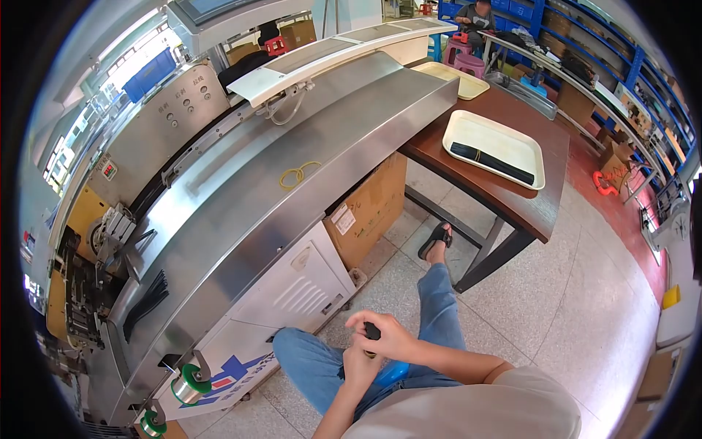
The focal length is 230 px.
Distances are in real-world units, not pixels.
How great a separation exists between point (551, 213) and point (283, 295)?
69.6 centimetres

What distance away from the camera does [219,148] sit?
412 millimetres

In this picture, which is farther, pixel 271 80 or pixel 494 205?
pixel 494 205

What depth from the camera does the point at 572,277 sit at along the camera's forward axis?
3.324 ft

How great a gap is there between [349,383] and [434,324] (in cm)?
39.6

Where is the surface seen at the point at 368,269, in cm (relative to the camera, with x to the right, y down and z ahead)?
(2.0, 21.5, 117.1)

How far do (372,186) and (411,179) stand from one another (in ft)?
2.264

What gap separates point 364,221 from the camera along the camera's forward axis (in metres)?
0.893

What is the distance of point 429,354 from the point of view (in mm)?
308

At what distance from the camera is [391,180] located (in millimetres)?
881

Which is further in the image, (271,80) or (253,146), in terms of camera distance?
(253,146)

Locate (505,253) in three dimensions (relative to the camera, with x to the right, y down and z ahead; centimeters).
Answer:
(42.7, 7.5, 58.2)

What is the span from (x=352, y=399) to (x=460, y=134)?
2.158 ft

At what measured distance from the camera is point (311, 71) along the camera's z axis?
35.9cm

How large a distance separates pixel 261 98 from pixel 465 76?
0.825 m

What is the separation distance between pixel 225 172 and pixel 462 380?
2.086ft

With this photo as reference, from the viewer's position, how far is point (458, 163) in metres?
0.511

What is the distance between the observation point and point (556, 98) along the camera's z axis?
167.8 cm

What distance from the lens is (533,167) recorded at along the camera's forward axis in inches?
19.07

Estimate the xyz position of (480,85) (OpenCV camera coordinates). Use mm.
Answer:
(476, -587, 696)

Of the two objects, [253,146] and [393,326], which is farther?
[253,146]
